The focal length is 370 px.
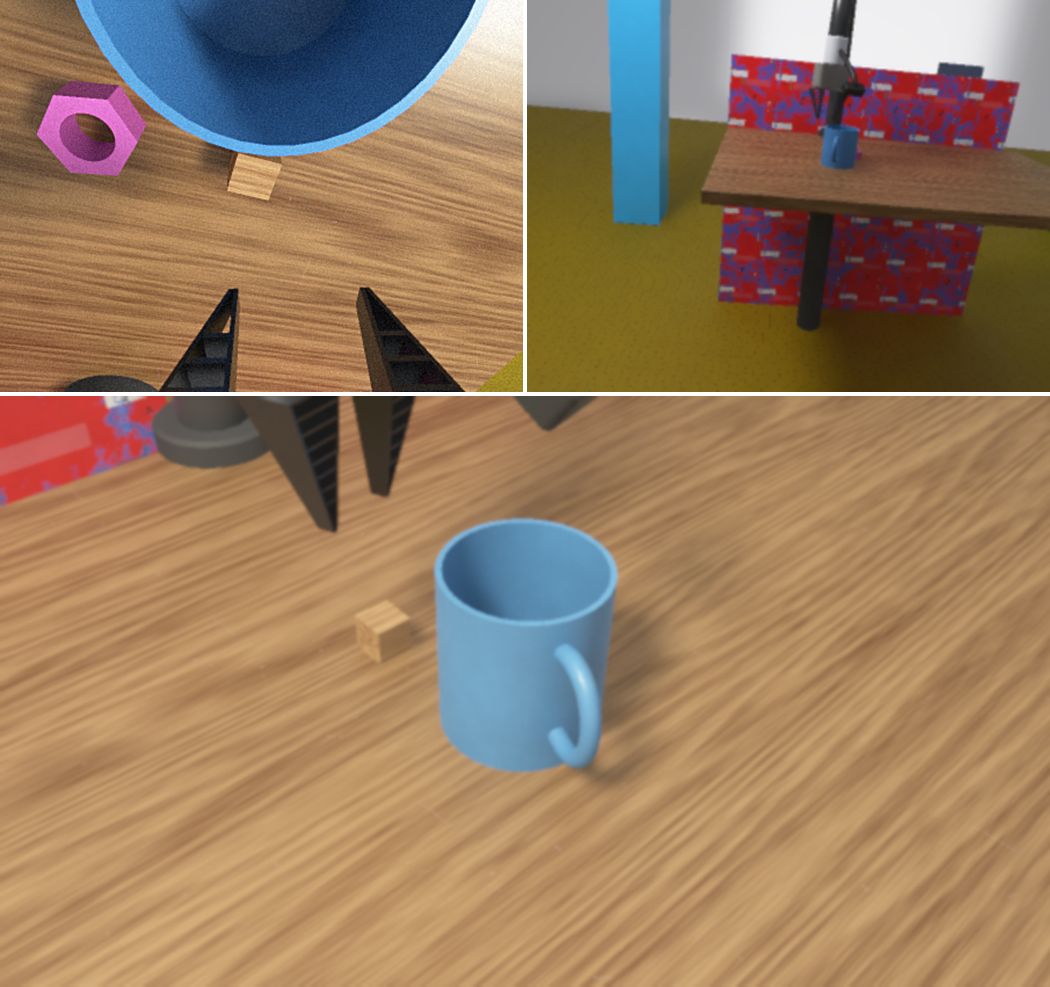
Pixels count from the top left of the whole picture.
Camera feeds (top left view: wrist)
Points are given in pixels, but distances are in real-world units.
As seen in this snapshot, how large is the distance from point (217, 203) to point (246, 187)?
0.125 ft

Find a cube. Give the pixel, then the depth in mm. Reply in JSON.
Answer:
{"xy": [253, 174], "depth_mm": 186}

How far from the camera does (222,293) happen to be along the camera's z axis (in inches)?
10.50

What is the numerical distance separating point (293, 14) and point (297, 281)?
0.567 feet

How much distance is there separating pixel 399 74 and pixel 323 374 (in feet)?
1.007

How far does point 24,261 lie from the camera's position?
0.788 ft

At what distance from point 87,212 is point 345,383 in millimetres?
277

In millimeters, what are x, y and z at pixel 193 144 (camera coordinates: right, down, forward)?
(-37, -28, 200)

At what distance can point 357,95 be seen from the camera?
4.20 inches

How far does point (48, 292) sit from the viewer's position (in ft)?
0.844

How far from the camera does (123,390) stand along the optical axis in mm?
310

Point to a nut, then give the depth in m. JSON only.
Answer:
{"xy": [79, 144], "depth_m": 0.185}

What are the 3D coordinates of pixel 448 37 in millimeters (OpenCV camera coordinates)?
(43, -36, 85)

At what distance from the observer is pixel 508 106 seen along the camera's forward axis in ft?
0.643

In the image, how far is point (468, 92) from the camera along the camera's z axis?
7.49 inches

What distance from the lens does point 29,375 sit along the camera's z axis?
12.24 inches
